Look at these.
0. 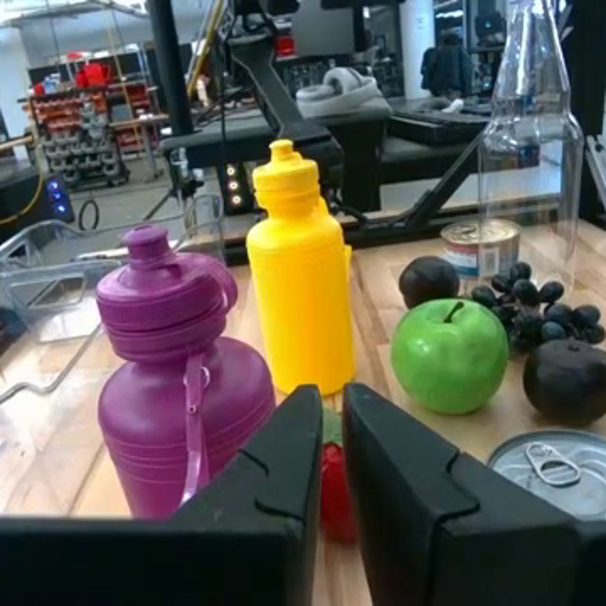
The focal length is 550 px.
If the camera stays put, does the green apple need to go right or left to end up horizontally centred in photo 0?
left
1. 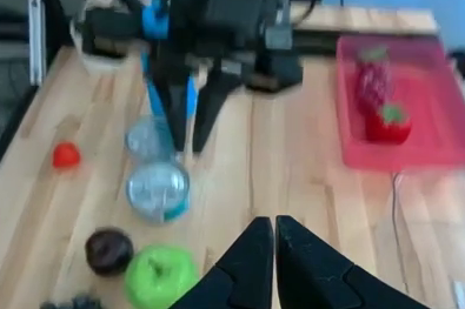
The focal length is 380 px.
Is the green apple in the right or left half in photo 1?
left
